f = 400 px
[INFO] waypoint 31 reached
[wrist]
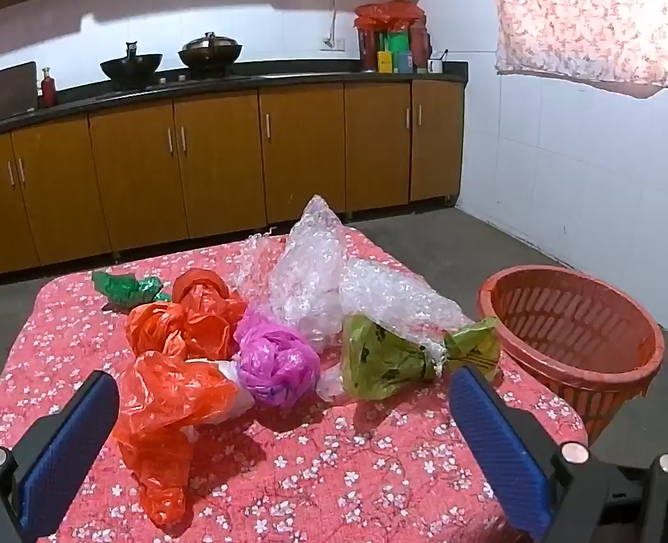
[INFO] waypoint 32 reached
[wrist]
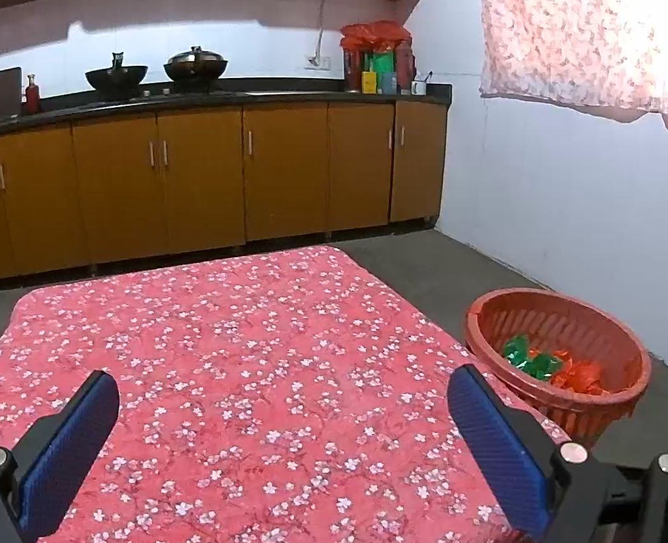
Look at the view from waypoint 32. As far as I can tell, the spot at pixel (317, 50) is 216.4 cm from the camera.
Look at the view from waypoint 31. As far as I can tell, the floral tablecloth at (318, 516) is 23.8 cm from the camera.
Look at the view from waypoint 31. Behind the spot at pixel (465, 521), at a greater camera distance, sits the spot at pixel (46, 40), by 122.5 cm.
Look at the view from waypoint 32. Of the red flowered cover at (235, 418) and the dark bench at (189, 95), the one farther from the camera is the dark bench.
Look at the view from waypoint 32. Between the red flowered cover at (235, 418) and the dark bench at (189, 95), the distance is 162.0 cm.
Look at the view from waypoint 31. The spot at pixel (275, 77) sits 160.0 cm from the camera.
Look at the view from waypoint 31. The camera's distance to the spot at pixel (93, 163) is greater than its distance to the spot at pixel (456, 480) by 117.0 cm.
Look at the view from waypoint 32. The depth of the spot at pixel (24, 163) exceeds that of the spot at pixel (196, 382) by 88.8 cm.
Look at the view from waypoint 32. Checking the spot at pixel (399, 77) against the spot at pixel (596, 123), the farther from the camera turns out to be the spot at pixel (399, 77).
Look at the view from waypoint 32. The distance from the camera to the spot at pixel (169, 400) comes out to 33.4 cm.
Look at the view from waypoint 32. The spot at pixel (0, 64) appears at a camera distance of 135.0 cm.
